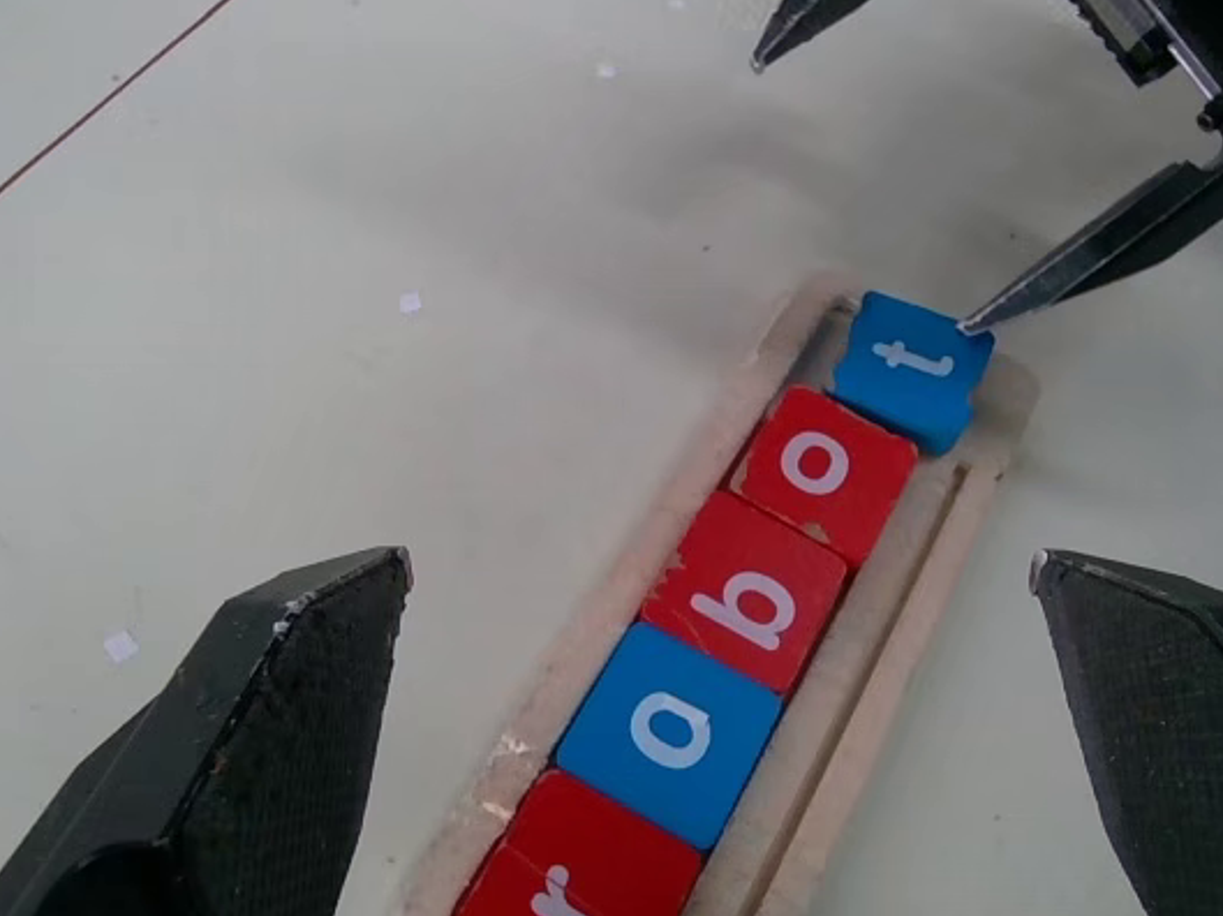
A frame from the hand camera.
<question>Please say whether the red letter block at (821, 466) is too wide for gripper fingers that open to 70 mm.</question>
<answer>No.</answer>
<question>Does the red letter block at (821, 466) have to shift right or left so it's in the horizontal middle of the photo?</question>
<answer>Left.</answer>
